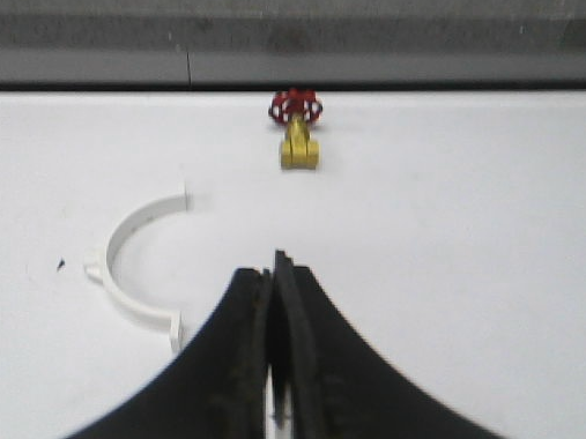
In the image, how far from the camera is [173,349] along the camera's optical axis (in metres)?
0.39

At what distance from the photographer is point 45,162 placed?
0.51 metres

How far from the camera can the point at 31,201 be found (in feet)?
1.55

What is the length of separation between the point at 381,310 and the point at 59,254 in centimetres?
24.8

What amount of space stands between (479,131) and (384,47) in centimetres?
12.4

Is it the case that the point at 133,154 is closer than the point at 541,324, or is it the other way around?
the point at 541,324

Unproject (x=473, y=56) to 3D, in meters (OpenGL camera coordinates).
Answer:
(0.183, 0.166, -0.575)

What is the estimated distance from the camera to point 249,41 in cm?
54.6

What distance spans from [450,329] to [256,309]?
32.8 centimetres

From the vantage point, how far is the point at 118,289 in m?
0.40

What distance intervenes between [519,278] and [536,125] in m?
0.20

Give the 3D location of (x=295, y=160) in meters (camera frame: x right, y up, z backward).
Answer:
(0.002, 0.053, -0.502)

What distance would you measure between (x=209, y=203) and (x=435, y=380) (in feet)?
0.73

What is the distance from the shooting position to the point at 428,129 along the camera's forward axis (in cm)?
55.7

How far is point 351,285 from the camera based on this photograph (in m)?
0.43

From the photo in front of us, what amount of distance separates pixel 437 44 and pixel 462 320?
11.29 inches

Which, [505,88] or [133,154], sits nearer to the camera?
[133,154]

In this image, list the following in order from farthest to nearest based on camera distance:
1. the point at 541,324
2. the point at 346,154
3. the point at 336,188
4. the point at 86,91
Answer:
1. the point at 86,91
2. the point at 346,154
3. the point at 336,188
4. the point at 541,324

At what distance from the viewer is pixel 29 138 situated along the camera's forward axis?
52.7cm

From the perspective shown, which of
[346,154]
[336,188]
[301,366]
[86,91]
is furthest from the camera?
[86,91]

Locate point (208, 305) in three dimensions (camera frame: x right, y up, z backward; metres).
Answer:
(-0.061, -0.062, -0.413)

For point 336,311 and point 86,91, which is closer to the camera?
point 336,311

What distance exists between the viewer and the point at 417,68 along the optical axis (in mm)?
586
